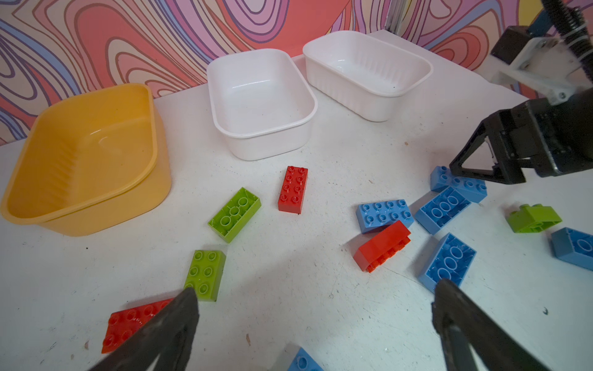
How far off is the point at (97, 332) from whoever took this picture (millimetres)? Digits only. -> 218
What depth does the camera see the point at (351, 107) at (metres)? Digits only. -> 0.41
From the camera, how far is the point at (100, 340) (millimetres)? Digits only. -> 214
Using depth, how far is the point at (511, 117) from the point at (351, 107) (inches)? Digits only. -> 10
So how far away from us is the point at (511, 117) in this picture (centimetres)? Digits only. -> 20
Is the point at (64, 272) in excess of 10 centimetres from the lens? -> yes
